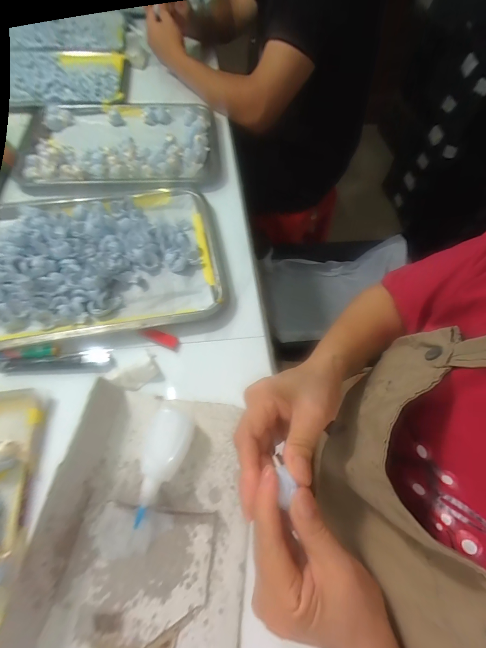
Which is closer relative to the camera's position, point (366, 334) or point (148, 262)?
point (366, 334)

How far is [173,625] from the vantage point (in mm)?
250

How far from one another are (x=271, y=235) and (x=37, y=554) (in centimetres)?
99.3

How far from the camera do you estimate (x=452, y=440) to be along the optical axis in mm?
216

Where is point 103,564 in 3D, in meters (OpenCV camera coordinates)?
(-0.123, 0.212, 0.268)

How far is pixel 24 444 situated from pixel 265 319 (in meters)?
0.304

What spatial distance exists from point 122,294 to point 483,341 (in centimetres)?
38.7

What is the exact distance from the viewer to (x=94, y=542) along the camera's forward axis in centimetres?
27.5

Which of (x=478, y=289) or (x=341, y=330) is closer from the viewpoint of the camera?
(x=478, y=289)

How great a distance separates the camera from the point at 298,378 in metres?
0.252

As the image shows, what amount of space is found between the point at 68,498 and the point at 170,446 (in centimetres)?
9.6

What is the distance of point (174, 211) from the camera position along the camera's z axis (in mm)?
499

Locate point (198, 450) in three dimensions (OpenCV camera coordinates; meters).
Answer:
(-0.047, 0.134, 0.321)

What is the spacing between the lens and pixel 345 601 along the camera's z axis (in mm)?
180

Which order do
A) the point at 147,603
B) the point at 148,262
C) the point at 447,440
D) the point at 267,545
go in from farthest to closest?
the point at 148,262 → the point at 147,603 → the point at 447,440 → the point at 267,545

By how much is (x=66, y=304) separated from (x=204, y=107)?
0.513m

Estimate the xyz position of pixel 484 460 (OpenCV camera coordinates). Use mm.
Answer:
(159, 90, 199)

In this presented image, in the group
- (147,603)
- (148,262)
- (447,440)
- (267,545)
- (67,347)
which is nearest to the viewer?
(267,545)

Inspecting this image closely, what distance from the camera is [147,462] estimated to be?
0.291 m

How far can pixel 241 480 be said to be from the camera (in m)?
0.206

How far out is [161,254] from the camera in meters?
0.444

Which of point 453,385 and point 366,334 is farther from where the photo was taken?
point 366,334

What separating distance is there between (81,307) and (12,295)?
0.088m
